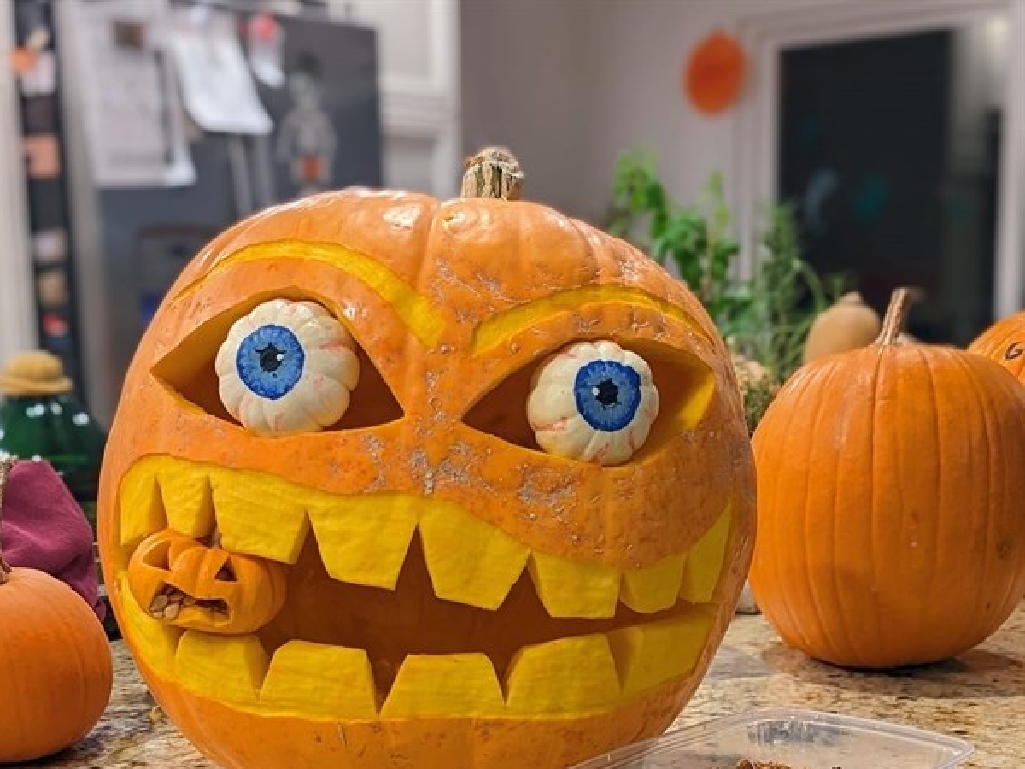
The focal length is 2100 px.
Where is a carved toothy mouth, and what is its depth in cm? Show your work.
Location: (405, 631)
Edges: (118, 569), (702, 641)
Size in the image = √((702 - 118)² + (641 - 569)²) = 588 px
Physical size ≈ 29.2 cm
Distance = focal length · physical size / size in the image = 2100 · 29.2 / 588 = 104.3 cm
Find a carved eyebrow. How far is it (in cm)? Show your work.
Location: (351, 267)
Edges: (224, 257), (443, 322)
Size in the image = √((443 - 224)² + (322 - 257)²) = 228 px
Physical size ≈ 11.3 cm
Distance = focal length · physical size / size in the image = 2100 · 11.3 / 228 = 104.1 cm
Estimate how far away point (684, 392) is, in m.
1.09
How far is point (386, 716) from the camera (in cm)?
103.2
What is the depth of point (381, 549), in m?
1.01
